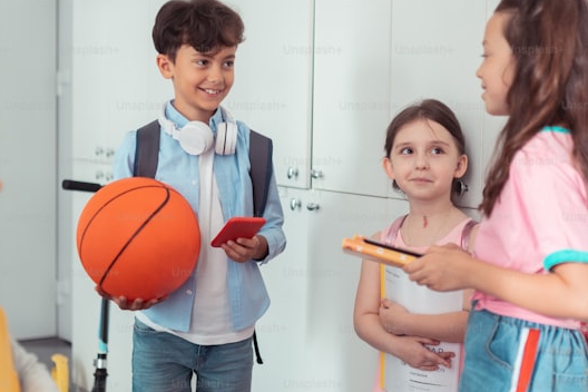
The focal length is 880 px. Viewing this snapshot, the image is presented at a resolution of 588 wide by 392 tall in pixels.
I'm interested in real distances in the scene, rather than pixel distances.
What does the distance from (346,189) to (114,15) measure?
1.54m

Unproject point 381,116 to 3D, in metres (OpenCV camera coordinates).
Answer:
(0.23, -0.21, 2.36)

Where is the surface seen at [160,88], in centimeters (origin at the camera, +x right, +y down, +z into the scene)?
(-49, -39, 321)

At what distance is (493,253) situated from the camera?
1.65 metres

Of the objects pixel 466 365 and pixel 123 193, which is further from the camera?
pixel 123 193

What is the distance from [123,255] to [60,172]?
3270 mm

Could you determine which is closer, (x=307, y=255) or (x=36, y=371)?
(x=36, y=371)

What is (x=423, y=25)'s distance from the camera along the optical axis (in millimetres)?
2207

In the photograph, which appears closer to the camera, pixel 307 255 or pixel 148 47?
pixel 307 255

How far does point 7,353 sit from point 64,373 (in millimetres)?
1060

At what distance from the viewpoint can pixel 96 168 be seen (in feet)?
12.2

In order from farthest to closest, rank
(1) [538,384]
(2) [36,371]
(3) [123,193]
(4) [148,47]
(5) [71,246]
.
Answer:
(5) [71,246] > (4) [148,47] > (3) [123,193] > (1) [538,384] > (2) [36,371]

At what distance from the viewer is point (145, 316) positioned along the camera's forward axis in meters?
2.18

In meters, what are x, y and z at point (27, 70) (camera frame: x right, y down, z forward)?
(-1.50, -0.70, 4.88)

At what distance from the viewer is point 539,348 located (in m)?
1.60

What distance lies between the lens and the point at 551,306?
1.49m

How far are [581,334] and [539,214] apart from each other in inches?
11.7

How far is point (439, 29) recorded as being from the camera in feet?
7.11

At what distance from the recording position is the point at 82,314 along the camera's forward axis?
386cm

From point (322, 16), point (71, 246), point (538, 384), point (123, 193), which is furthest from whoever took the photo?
point (71, 246)

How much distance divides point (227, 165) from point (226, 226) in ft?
0.86

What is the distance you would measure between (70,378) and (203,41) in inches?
92.4

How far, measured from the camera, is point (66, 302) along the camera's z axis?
5.07 metres
